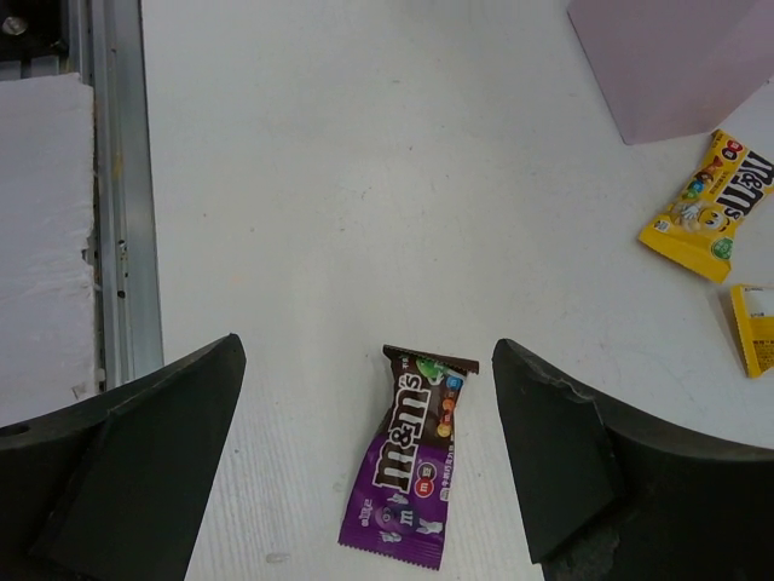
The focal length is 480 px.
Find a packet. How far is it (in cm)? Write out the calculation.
Location: (417, 460)
Opposite edges: (388, 556), (429, 354)
Size in the image = √((429 − 388)² + (556 − 354)²) = 206 px
True size ≈ 12.4 cm
Distance from the camera = focal length × true size ÷ size in the image = 480 × 12.4 ÷ 206 = 28.9 cm
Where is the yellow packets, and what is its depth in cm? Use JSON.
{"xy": [714, 200], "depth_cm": 34.7}
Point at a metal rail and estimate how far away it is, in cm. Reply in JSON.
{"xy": [115, 182], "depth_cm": 35.6}
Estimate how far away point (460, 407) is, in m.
0.314
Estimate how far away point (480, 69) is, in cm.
40.6
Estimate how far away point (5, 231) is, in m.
0.334
